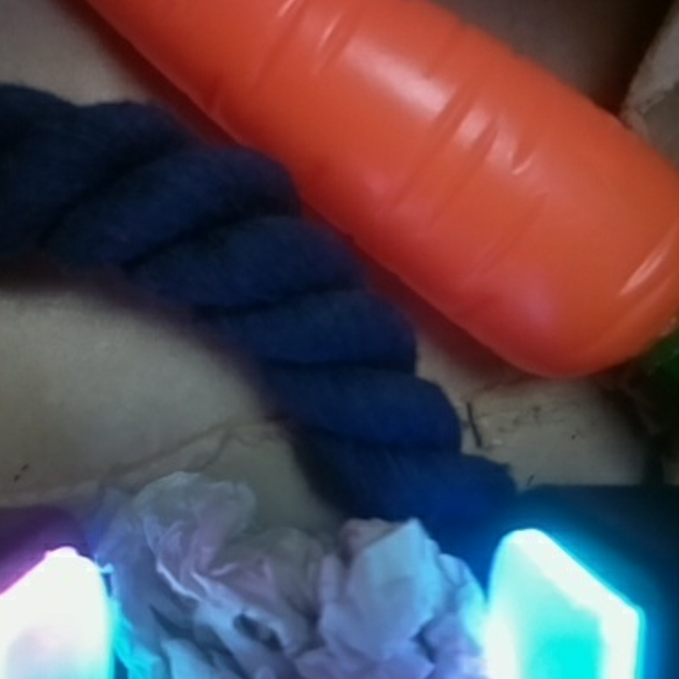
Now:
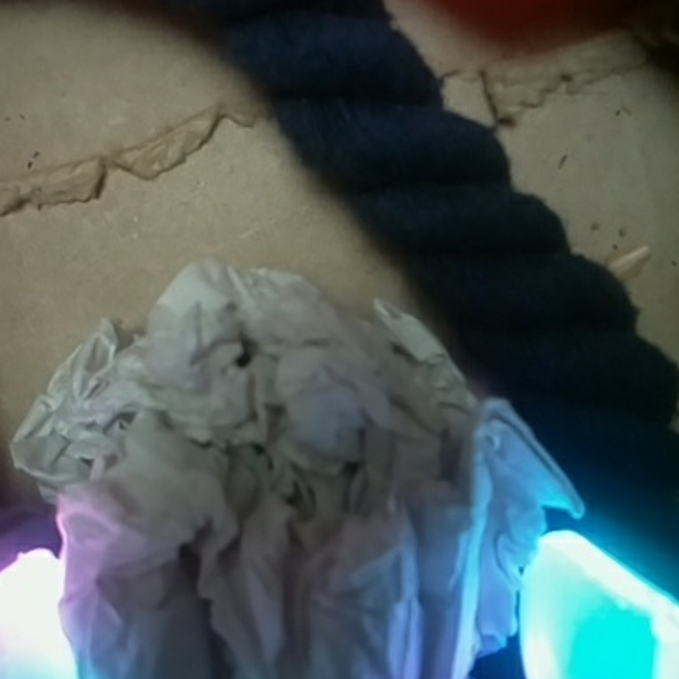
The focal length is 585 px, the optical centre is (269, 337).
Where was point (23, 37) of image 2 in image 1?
[18, 337]
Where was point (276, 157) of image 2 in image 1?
[280, 480]
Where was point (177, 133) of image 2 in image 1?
[182, 453]
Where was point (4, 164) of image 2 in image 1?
out of view
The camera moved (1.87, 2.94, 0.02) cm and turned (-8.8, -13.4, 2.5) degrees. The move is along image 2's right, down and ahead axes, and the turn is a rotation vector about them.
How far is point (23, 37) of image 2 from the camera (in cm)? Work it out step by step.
Match in image 1: (18, 337)
Lens distortion: too large to triangulate
Depth ≈ 7.5 cm
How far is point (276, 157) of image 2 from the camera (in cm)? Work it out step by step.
Match in image 1: (280, 480)
Lens distortion: small
Without the rotation = (280, 480) rotated by (8.8, 13.4, -2.5) degrees = (423, 387)
Parallax in y = 387 − 157 = 230 px
Pixels from centre = 387 − 337 = 50 px
Depth = (focal length × move down − pixels from centre × move ahead) / parallax = (585 × 2.94 − 50 × 0.02) / 230 = (1719.9 − 1) / 230 = 1718.9 / 230 = 7.5 cm
